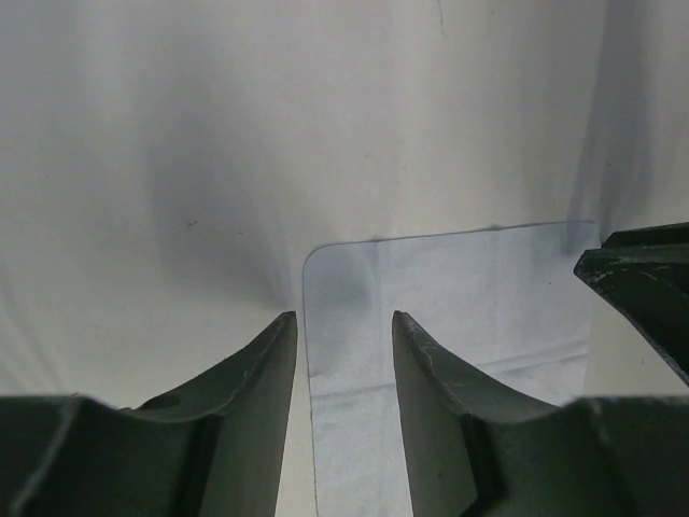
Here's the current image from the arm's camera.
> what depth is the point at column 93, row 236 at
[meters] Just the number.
0.13
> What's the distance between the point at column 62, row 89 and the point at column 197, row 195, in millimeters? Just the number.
47
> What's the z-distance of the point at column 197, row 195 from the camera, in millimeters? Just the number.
138
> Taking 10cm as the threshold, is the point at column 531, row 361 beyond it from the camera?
Yes
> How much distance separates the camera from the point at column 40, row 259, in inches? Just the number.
5
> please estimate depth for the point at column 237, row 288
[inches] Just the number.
6
